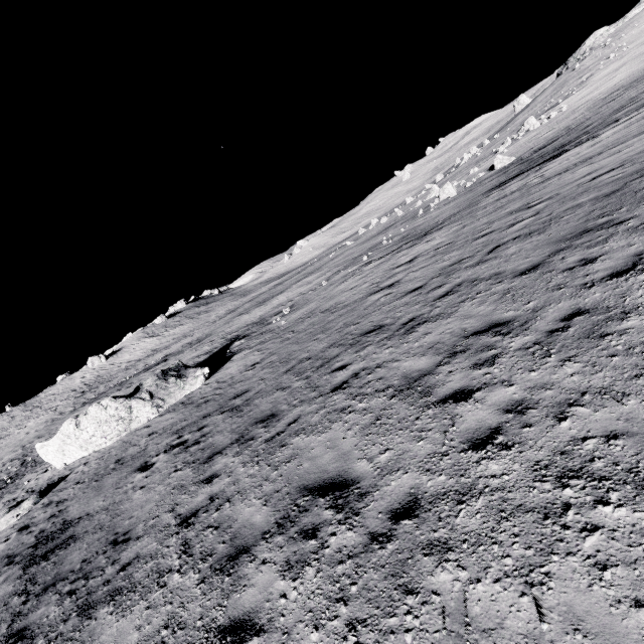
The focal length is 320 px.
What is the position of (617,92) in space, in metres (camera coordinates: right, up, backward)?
(27.37, 21.31, -29.84)

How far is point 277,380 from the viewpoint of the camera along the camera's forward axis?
11.2m

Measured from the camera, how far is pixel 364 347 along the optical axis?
9172 millimetres

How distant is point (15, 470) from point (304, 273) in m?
38.7

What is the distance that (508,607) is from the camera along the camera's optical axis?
2549 mm

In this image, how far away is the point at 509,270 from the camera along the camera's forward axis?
8.19 meters

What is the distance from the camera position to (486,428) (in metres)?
4.20

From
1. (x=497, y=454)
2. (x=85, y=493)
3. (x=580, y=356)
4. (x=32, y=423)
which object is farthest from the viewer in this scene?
(x=32, y=423)

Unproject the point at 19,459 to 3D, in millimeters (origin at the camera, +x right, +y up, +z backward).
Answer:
(-28421, -12910, -30266)

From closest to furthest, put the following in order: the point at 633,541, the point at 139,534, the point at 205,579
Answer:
the point at 633,541 < the point at 205,579 < the point at 139,534

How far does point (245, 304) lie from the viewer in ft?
191

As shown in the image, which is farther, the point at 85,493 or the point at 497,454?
the point at 85,493

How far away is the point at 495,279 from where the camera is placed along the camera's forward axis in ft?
26.8

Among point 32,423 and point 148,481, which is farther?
point 32,423

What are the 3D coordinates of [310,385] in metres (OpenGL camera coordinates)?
(-0.32, -1.78, -8.97)

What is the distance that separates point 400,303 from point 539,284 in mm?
4611

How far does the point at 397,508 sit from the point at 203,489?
501 cm

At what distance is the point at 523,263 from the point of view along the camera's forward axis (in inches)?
318

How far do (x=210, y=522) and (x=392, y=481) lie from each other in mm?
3668

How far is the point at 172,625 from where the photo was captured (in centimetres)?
427

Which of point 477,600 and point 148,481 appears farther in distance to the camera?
point 148,481

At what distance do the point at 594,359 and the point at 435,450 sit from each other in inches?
93.2

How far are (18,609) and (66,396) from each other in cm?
6801
